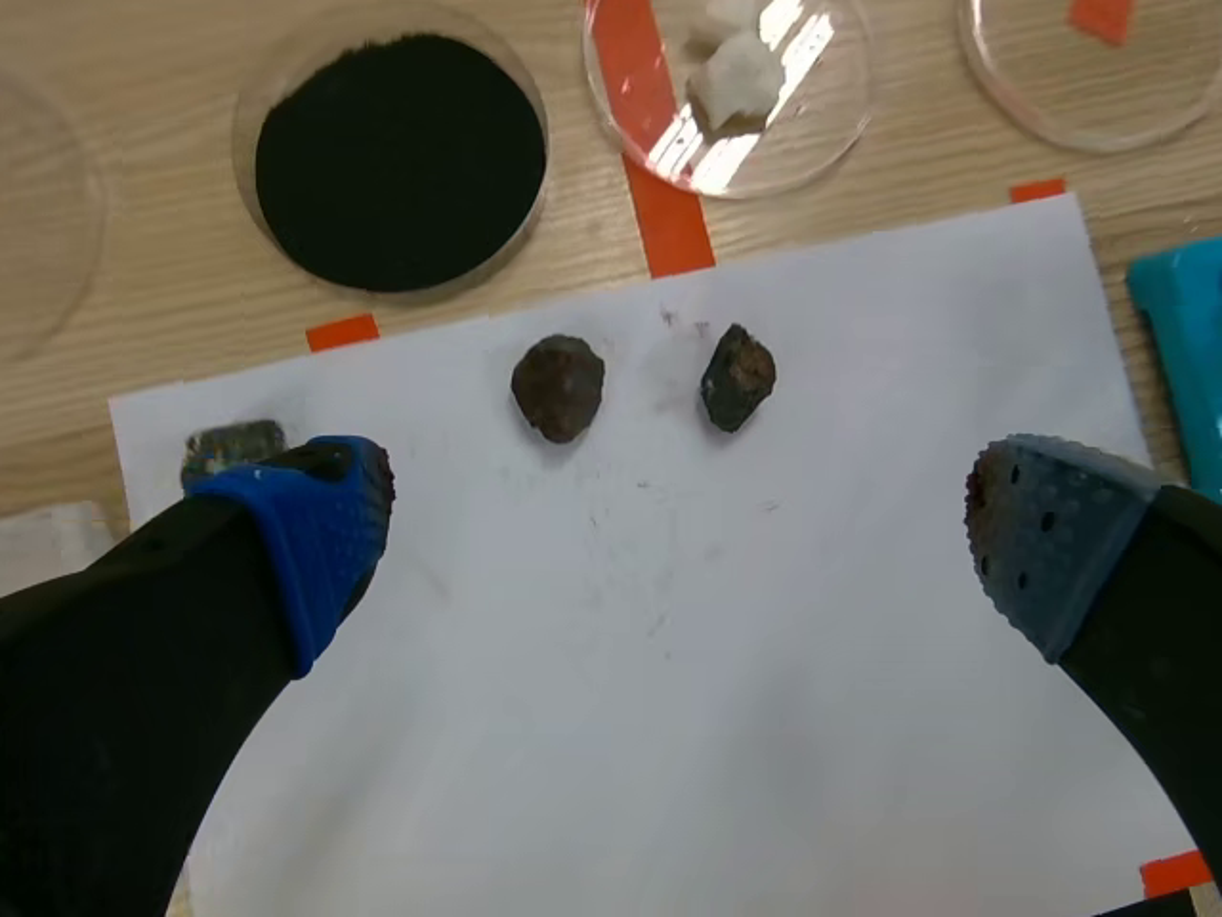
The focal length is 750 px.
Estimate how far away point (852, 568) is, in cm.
21.8
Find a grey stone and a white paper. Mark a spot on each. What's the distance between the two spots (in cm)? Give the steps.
Grey stone: at (230, 449), depth ≈ 19.3 cm
White paper: at (671, 725), depth ≈ 21.1 cm
Gap across the image ≈ 13.8 cm
Depth gap = 21.1 - 19.3 = 1.8 cm
Straight-line distance = √(gap across the image² + depth gap²) = √(13.8² + 1.8²) = 13.9 cm
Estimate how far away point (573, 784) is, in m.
0.21
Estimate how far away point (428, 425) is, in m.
0.21
